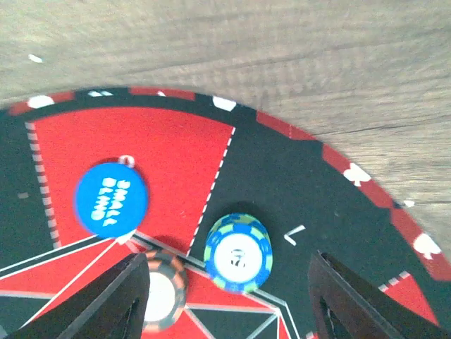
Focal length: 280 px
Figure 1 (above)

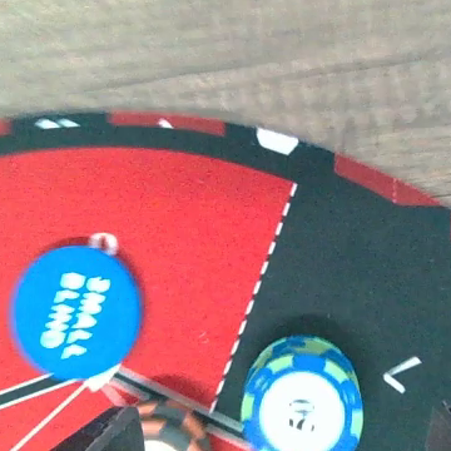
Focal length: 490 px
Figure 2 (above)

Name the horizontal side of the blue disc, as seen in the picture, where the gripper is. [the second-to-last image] right
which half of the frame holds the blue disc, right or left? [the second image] left
